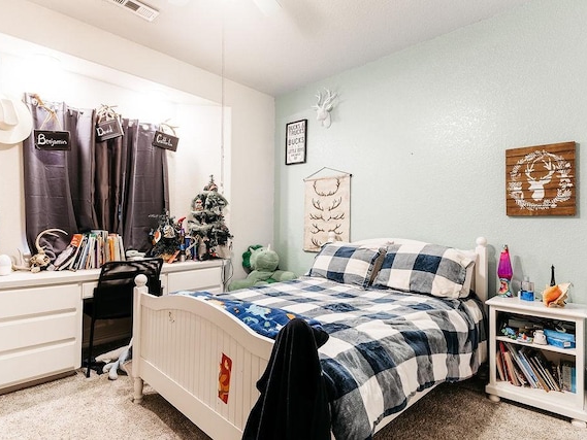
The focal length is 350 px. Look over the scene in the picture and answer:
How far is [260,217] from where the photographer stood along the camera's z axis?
402cm

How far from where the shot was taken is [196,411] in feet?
5.33

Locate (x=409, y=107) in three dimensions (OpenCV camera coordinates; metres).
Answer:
(0.99, -0.97, 3.04)

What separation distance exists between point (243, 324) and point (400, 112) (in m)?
2.44

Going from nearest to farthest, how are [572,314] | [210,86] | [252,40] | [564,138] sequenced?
1. [572,314]
2. [564,138]
3. [252,40]
4. [210,86]

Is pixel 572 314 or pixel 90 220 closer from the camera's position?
pixel 572 314

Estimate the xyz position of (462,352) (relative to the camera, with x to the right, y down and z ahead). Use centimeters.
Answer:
(97, 77, 204)

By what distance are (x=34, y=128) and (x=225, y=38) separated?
5.44 ft

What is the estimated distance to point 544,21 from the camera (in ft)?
7.81

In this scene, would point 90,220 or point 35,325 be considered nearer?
point 35,325

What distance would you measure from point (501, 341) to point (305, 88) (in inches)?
117

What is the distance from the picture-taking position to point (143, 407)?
79.5 inches

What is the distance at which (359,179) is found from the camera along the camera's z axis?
11.0ft

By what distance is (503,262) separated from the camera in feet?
7.94

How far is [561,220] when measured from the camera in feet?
7.62

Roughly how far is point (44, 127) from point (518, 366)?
12.4 feet

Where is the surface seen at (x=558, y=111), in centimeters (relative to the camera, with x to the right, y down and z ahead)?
(173, -71, 234)

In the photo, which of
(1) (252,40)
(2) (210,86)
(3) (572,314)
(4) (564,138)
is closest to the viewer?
(3) (572,314)

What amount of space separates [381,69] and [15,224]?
10.9ft

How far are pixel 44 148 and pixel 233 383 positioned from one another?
93.7 inches

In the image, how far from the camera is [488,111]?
8.58 ft

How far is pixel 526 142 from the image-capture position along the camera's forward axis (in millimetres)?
2458

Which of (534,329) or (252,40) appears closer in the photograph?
(534,329)
